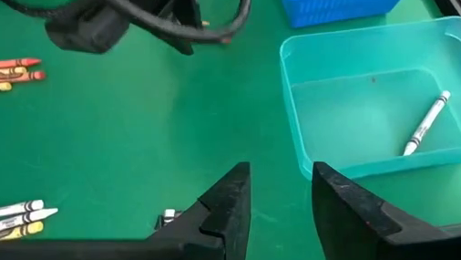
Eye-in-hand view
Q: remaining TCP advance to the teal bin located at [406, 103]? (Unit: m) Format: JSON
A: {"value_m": 0.202}
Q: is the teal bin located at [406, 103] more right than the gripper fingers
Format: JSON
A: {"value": true}
